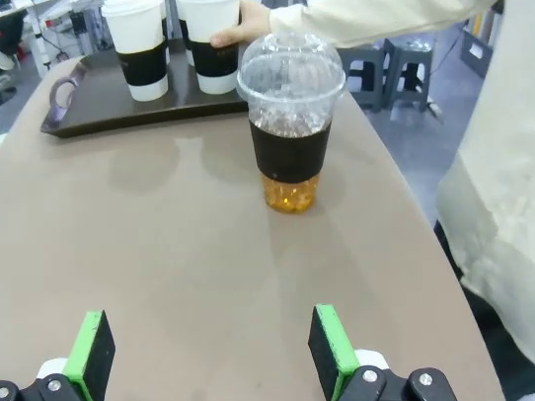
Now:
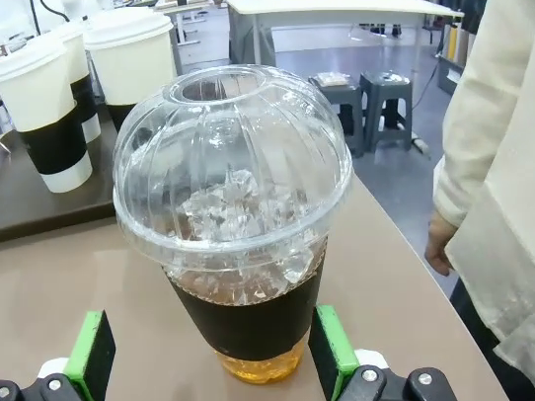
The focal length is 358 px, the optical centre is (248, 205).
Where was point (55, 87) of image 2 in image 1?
[153, 25]
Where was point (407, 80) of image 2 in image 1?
[428, 48]
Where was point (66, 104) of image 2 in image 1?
[159, 37]
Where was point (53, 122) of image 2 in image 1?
[150, 49]
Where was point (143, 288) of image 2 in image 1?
[213, 160]
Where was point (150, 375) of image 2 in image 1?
[219, 206]
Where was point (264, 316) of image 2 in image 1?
[300, 146]
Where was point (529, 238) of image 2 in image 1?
[468, 156]
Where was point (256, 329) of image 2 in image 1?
[295, 155]
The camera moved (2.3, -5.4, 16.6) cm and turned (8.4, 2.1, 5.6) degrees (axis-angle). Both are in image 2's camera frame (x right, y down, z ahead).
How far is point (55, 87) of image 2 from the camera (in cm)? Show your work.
Same point in image 1: (153, 25)
Lens distortion: too large to triangulate
Depth: about 31.1 cm
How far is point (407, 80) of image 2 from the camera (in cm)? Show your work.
Same point in image 1: (428, 48)
Lens distortion: too large to triangulate
Depth: about 184.4 cm
